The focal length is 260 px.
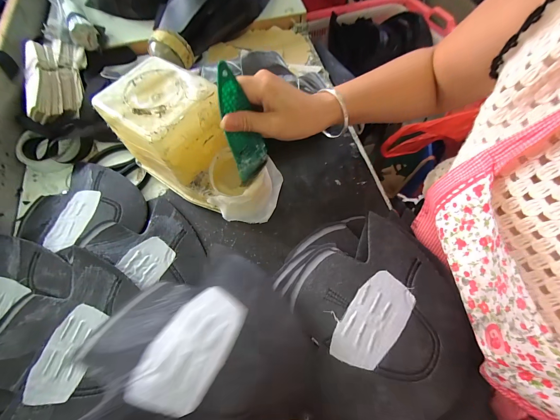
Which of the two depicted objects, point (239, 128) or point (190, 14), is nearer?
point (239, 128)

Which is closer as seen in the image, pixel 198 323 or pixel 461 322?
pixel 198 323

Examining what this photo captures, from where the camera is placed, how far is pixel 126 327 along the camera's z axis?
0.209m

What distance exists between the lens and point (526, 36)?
7.03 inches

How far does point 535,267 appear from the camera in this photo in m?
0.182

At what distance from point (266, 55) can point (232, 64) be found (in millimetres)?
57

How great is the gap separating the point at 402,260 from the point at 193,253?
247mm

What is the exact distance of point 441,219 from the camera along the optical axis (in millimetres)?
231

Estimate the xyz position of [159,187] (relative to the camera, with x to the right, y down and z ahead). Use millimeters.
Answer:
(-184, -34, 398)

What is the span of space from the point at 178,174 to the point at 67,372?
9.37 inches

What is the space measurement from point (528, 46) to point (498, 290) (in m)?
0.168

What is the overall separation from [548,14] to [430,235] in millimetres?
195

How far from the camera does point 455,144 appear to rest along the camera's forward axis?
26.66 inches

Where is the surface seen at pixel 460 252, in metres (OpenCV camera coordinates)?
(0.145, 0.034, 0.210)

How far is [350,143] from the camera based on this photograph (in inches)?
15.98

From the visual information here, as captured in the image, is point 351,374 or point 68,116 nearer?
point 351,374

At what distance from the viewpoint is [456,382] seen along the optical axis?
0.241m

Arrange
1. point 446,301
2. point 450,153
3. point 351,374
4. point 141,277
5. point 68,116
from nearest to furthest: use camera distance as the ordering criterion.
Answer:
point 351,374
point 446,301
point 141,277
point 68,116
point 450,153

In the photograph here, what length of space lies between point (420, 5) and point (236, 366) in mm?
1165

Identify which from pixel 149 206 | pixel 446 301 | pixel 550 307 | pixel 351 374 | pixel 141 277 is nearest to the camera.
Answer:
pixel 550 307

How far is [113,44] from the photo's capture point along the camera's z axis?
0.515m

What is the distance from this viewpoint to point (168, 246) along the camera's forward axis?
1.105 feet

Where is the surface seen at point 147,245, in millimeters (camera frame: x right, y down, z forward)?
(-171, 45, 335)
